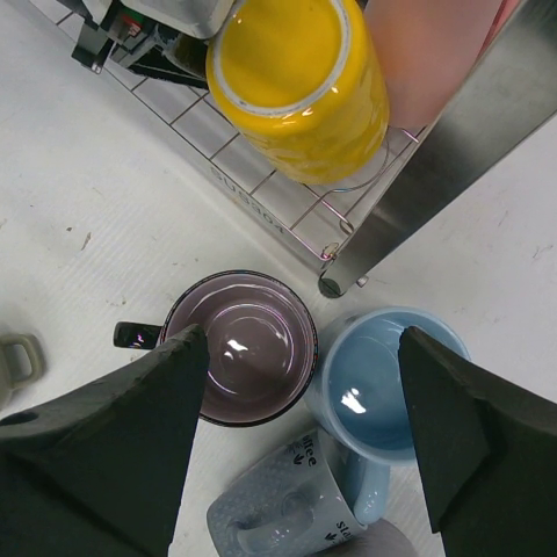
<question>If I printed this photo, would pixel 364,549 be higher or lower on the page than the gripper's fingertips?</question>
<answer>lower</answer>
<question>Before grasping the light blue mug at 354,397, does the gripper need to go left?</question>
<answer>no</answer>
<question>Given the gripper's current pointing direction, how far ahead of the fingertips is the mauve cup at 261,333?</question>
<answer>9.7 cm</answer>
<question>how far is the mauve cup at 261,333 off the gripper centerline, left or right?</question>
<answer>left: 3.2 cm</answer>
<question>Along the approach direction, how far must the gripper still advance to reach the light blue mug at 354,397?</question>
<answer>4.2 cm</answer>
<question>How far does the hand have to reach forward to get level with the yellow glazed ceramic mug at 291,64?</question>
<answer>14.0 cm</answer>
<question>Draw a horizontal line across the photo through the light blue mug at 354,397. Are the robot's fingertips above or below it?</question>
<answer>above</answer>
